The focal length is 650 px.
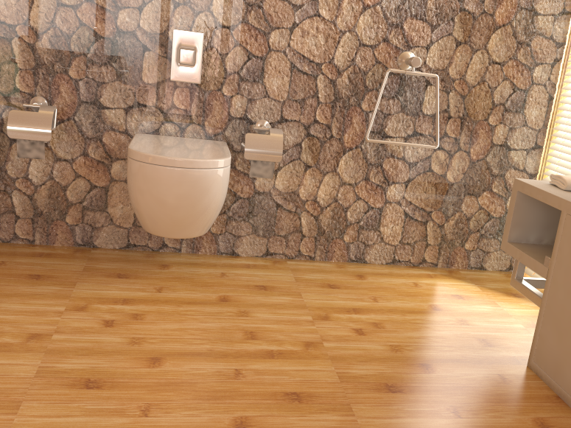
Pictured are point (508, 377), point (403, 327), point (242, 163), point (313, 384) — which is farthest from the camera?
point (242, 163)

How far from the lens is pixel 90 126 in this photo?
8.77ft

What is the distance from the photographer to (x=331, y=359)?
202 cm

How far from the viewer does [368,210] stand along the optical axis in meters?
2.93

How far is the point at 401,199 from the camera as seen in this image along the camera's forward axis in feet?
9.63

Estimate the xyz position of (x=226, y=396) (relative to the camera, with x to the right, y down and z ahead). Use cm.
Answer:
(-16, 49, 174)

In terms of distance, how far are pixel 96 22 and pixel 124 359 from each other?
137 cm

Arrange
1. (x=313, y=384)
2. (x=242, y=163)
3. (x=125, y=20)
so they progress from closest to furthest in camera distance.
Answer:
(x=313, y=384) → (x=125, y=20) → (x=242, y=163)

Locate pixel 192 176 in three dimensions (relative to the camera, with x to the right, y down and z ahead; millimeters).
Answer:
(-318, -129, 2271)

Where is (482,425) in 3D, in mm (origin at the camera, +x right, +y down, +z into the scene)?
(532, 571, 1724)

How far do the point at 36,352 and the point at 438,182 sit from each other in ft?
6.01

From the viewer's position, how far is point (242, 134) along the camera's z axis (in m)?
2.76

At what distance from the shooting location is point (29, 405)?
5.30 feet

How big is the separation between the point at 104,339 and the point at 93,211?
890 mm

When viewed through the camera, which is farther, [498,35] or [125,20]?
[498,35]

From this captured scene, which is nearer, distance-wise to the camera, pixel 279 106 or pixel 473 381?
pixel 473 381

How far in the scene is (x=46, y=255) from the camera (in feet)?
8.76

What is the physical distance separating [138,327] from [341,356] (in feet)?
2.14

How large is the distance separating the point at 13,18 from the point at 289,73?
1064 mm

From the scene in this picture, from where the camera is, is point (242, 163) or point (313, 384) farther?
point (242, 163)

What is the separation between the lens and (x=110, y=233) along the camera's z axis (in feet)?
9.16

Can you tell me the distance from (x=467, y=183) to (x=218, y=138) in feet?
3.76

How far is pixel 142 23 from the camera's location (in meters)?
2.60
